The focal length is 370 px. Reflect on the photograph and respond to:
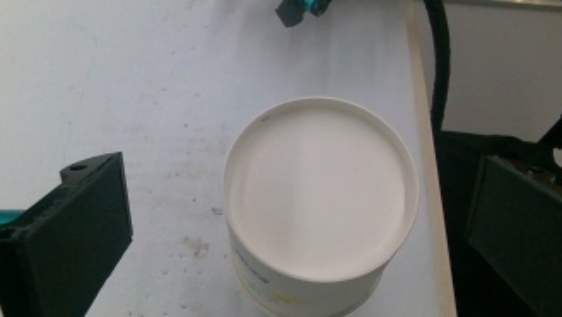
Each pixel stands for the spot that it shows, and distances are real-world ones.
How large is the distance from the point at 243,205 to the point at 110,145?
0.804 feet

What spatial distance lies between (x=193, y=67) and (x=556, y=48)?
1.204 metres

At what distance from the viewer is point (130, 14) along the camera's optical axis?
0.373m

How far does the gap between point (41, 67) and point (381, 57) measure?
0.324 m

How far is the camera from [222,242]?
27.8 centimetres

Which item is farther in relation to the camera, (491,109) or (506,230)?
(491,109)

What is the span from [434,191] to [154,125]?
0.239 m

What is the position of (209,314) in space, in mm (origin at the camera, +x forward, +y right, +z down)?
(258, -51, 111)

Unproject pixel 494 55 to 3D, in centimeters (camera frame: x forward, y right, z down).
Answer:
(111.5, 62.6, -30.3)

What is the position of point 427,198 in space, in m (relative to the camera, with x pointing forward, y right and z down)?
(0.294, 0.114, 0.031)

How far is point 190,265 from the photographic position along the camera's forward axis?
27.2cm

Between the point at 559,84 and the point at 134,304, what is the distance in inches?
48.86

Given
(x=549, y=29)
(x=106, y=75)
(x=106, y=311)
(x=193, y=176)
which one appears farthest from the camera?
(x=549, y=29)

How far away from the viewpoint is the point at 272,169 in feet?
0.375

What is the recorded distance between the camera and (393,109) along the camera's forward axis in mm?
325

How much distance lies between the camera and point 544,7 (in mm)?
1187

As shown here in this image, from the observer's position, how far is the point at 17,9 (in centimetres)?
37.9

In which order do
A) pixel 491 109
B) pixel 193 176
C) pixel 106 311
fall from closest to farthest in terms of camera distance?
pixel 106 311
pixel 193 176
pixel 491 109

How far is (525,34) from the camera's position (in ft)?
3.755

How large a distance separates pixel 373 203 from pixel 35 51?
1.258ft

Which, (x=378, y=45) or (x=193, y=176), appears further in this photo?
(x=378, y=45)

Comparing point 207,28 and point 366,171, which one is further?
point 207,28

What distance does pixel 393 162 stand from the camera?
4.50 inches
